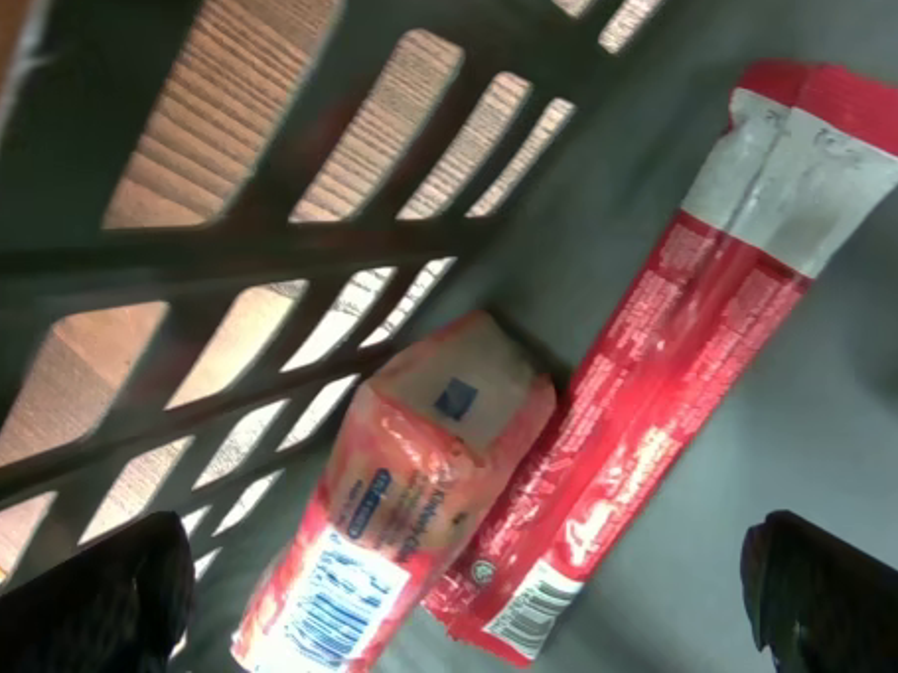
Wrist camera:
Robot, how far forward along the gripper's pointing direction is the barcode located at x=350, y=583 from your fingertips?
10 millimetres.
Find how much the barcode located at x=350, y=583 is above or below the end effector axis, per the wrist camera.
Down 20 millimetres.
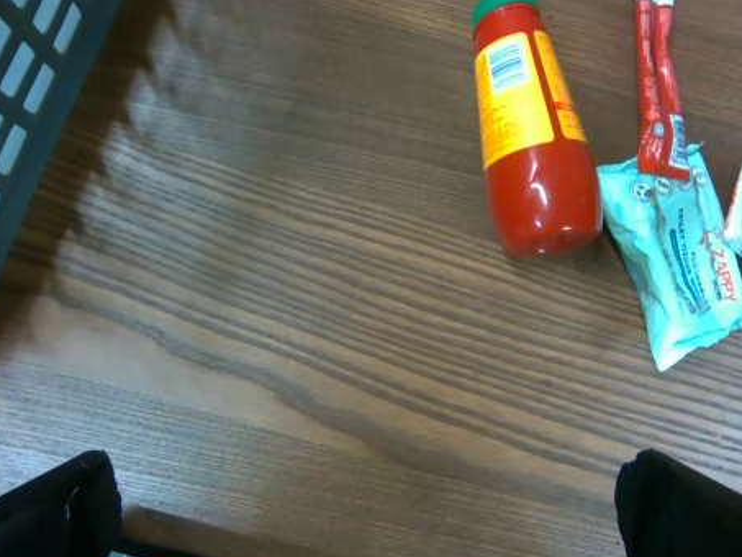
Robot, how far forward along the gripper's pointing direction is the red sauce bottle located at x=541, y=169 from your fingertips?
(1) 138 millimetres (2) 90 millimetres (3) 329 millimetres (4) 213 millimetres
4
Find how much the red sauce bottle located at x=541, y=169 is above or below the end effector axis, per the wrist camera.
Up 7 millimetres.
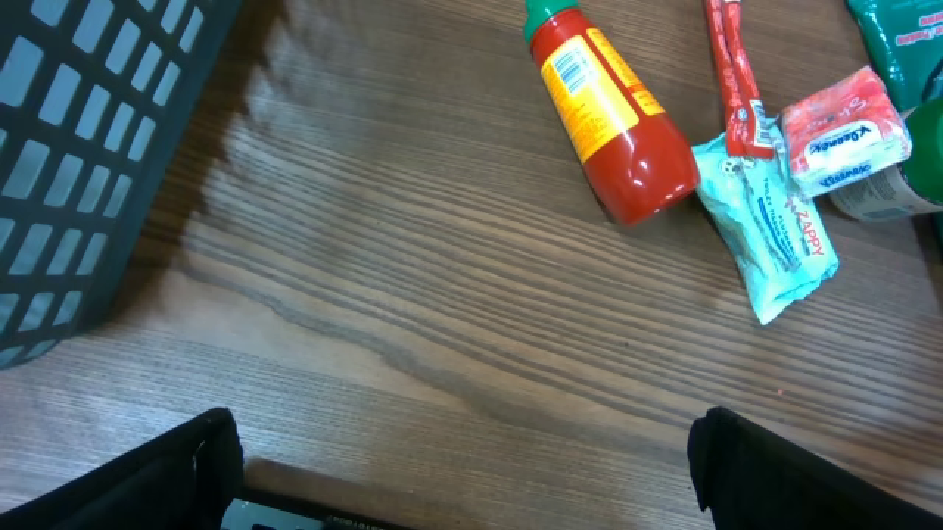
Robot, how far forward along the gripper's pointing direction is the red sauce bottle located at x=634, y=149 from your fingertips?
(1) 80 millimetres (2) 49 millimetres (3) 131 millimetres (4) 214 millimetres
4
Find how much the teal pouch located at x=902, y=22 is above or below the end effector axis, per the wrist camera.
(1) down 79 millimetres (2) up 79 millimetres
2
